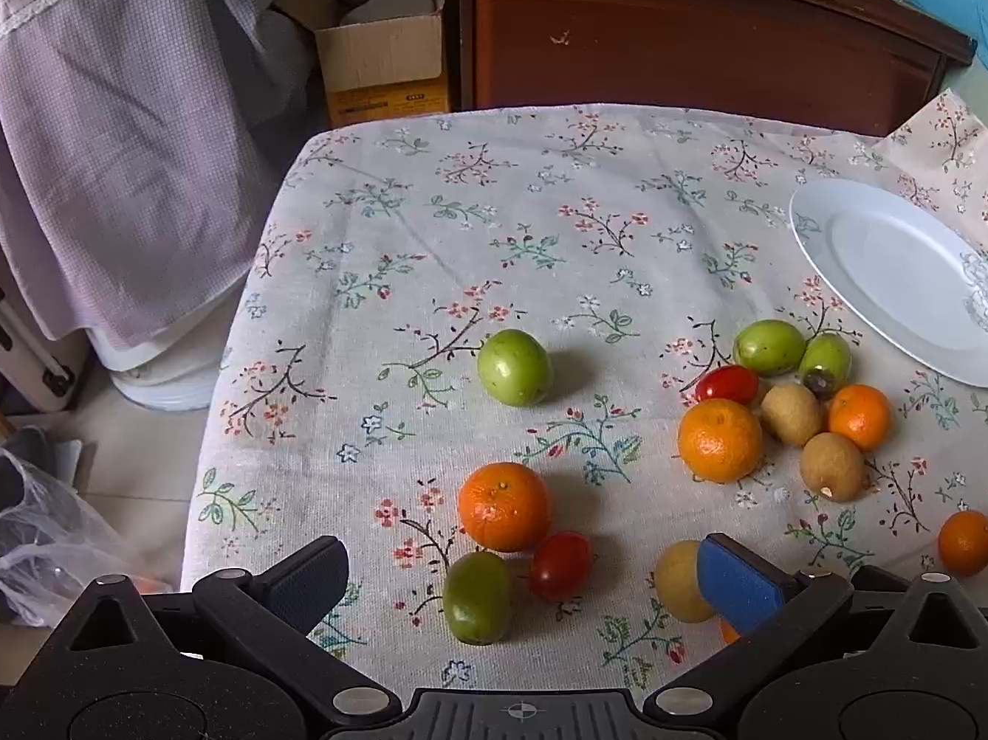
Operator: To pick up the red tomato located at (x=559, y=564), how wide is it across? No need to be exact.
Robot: 20 millimeters
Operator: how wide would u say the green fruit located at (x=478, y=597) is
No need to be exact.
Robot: 22 millimeters
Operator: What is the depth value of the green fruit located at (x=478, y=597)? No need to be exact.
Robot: 164 millimeters
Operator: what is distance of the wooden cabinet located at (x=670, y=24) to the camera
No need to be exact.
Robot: 338 millimeters
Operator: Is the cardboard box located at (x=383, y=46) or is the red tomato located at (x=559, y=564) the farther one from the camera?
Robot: the cardboard box
